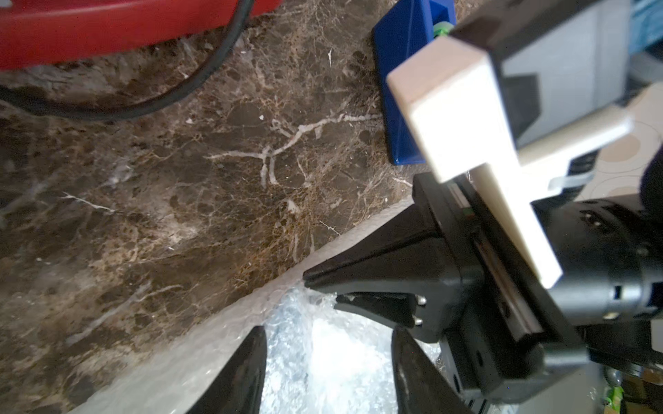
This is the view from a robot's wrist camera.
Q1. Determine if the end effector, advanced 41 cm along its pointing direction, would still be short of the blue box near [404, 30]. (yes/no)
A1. no

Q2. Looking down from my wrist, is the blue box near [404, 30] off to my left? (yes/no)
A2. no

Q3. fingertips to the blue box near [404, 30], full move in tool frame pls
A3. right 7.6 cm, then up 13.0 cm, then forward 21.9 cm

